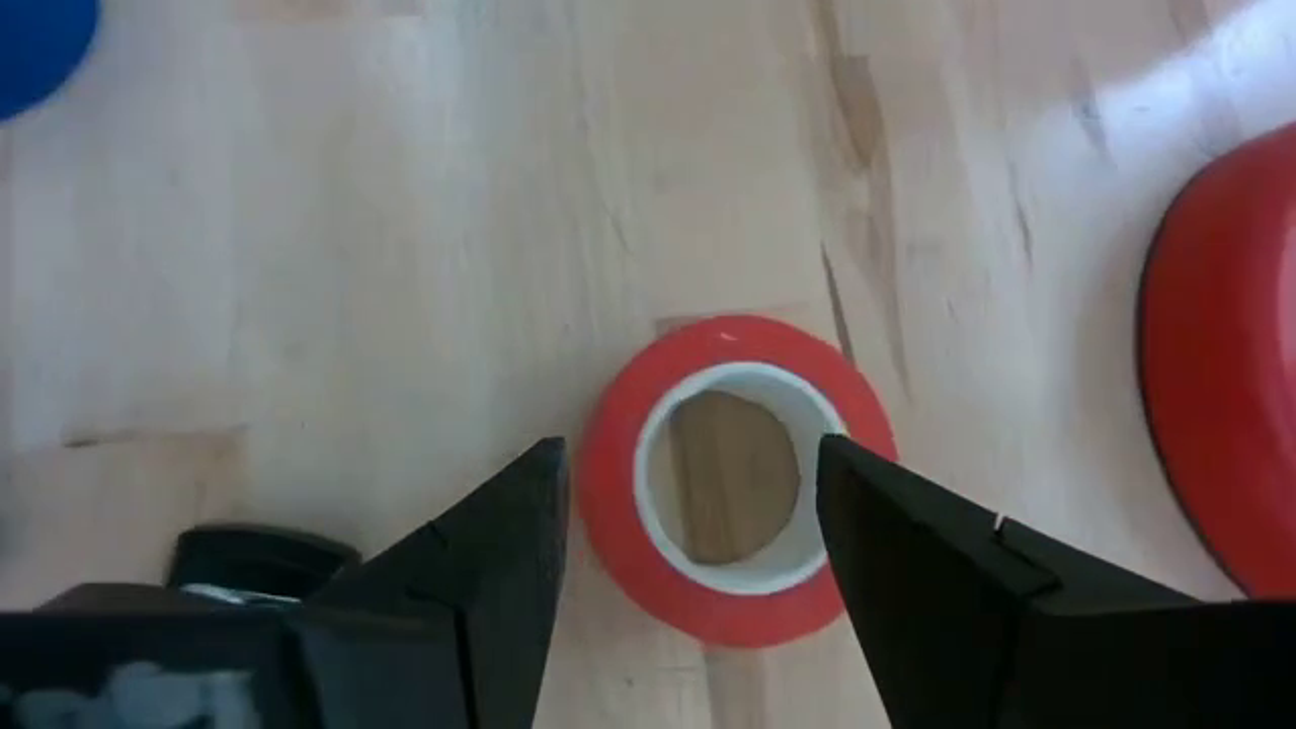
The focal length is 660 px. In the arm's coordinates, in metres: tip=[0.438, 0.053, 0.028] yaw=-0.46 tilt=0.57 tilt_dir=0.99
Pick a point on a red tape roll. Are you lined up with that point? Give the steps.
Red tape roll: at (734, 480)
Spot straight below the gripper: (678, 480)
Gap right in the picture ≈ 0.012 m
Gap up in the picture ≈ 0.000 m
Picture right, in the arm's axes = (cos(yaw), sin(yaw)) = (cos(-0.46), sin(-0.46)) = (0.896, -0.444)
Picture up, in the arm's axes = (-sin(yaw), cos(yaw)) = (0.444, 0.896)
Move = gap right * picture right + gap up * picture up = 0.012 * (0.896, -0.444) + 0.000 * (0.444, 0.896) = (0.011, -0.005) m
Goal = tip + move = (0.438, 0.053) + (0.011, -0.005) = (0.449, 0.048) m
Length of the move = sqrt(0.011^2 + (-0.005)^2) = 0.012 m
Lined up (within 0.02 m)? 0.012 < 0.02, so yes
